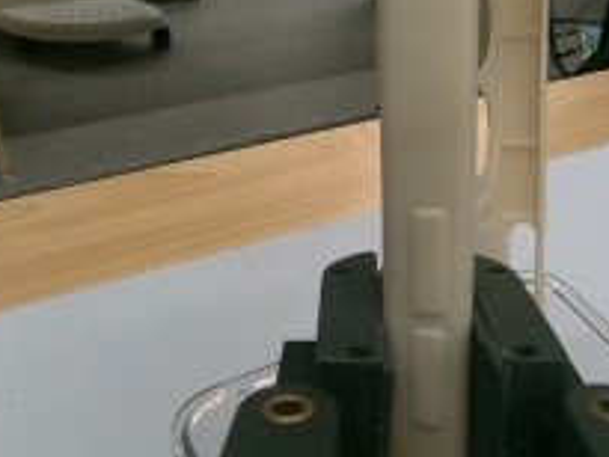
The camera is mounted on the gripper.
whats closer to the camera the point at (256, 247) or the point at (355, 4)

The nearer one is the point at (256, 247).

closer one? the point at (372, 384) / the point at (141, 143)

The point at (372, 384) sits closer.

How far does the camera sit from the point at (138, 452)?

Roughly 20.1 centimetres.

How far is the point at (447, 387) from where the picture was taken?

8.4 centimetres, roughly.

distance camera the point at (129, 289)

Somewhere near 25.5 centimetres.

Estimate, in the real 3D scene, the distance from the point at (129, 289) to the point at (256, 247).

roughly 5.4 centimetres

